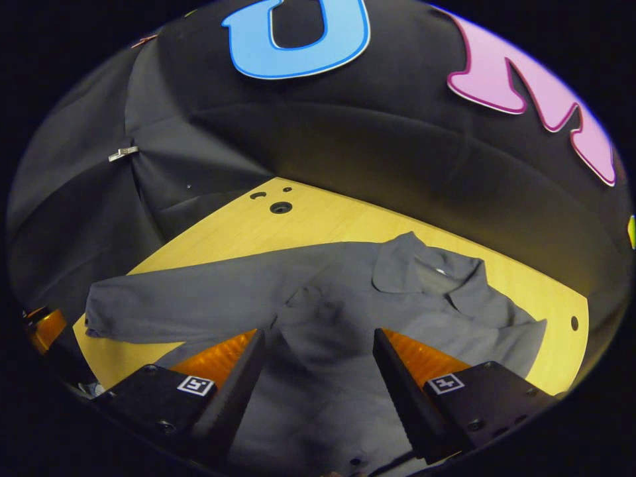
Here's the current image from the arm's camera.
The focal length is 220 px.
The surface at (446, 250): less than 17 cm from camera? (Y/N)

N.

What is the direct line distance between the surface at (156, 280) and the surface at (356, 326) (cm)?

35.3

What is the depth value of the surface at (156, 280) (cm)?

30.0

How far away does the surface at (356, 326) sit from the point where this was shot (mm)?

252

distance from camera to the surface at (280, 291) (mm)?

304

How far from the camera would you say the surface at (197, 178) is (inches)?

24.3

